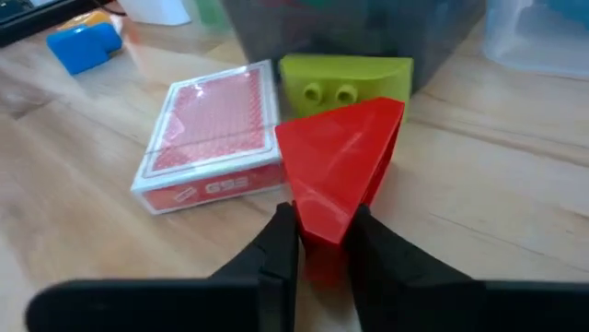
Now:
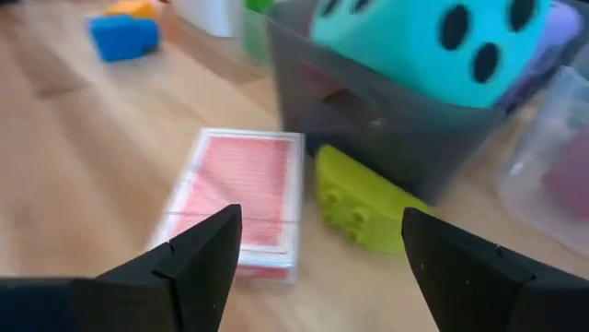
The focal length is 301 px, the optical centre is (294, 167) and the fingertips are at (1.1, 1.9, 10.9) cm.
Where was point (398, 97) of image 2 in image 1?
out of view
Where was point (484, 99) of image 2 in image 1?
out of view
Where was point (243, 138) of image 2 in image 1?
[211, 80]
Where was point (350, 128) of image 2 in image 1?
[312, 19]
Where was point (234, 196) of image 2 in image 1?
[211, 122]
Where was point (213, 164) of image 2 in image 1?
[186, 106]
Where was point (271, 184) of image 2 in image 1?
[247, 104]
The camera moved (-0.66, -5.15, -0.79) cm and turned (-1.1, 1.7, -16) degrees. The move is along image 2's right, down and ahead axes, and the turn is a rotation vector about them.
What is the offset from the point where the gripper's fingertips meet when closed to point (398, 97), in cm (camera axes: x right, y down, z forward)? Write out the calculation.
Same point in image 1: out of view, so can't triangulate
Depth ≈ 12.2 cm
Right of the camera = (x − centre x) × depth / focal length = (398 − 294) × 12.2 / 301 = 4.2 cm
Down from the camera = (y − centre y) × depth / focal length = (97 − 167) × 12.2 / 301 = -2.8 cm
Offset = (right, down, depth) − fingertips = (4.2, -2.8, 12.2) − (1.1, 1.9, 10.9) = (3.1, -4.7, 1.3) cm
Between the fingers? no
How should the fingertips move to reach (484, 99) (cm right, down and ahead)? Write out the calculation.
Same point in image 1: out of view, so can't triangulate
Depth ≈ 13.4 cm
Right of the camera ≈ 8.6 cm
Down from the camera ≈ -3.1 cm
Offset = (right, down, depth) − fingertips = (8.6, -3.1, 13.4) − (1.1, 1.9, 10.9) = (7.5, -5.0, 2.5) cm
Between the fingers? no
